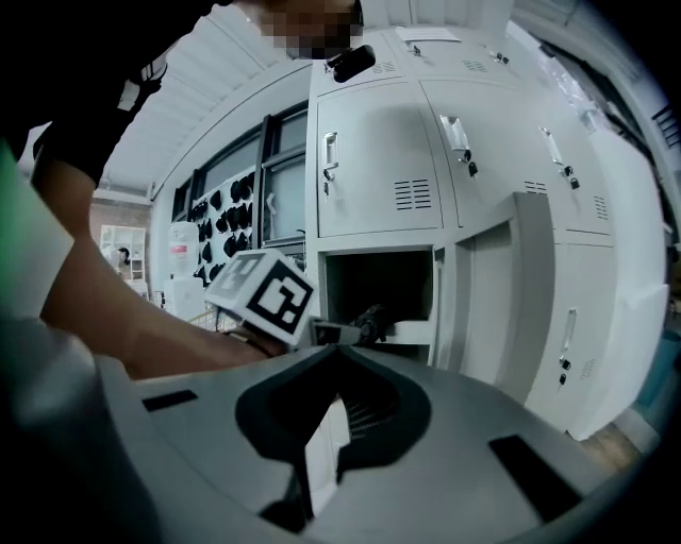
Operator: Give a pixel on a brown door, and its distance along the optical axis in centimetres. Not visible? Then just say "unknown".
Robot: unknown
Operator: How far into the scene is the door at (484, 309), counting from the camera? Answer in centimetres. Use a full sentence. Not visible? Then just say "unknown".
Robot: The distance between the camera and the door at (484, 309) comes out to 11.5 cm.
